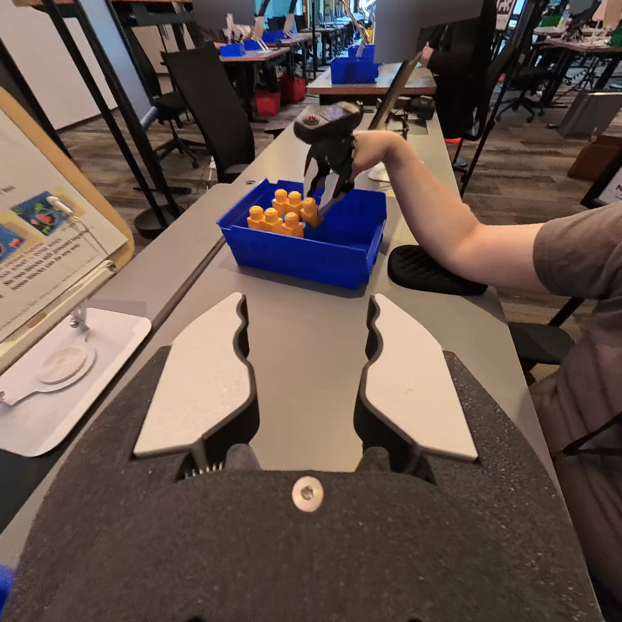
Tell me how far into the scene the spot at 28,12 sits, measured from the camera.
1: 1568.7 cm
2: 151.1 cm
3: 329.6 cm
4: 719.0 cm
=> 3: 329.6 cm
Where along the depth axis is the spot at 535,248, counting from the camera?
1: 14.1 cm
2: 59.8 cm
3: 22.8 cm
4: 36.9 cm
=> 4: 36.9 cm
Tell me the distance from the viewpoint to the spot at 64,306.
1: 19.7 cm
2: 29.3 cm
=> 2: 29.3 cm
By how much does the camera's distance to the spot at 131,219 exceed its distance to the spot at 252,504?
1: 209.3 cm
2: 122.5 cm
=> 1: 209.3 cm
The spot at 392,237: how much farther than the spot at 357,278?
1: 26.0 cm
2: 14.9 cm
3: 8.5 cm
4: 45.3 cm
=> 2: 14.9 cm
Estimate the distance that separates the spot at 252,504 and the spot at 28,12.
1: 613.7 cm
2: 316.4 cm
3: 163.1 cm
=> 1: 613.7 cm
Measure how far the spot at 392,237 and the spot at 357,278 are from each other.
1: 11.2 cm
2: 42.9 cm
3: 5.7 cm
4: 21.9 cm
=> 4: 21.9 cm
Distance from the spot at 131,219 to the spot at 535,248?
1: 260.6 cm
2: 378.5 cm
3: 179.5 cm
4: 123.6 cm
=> 1: 260.6 cm
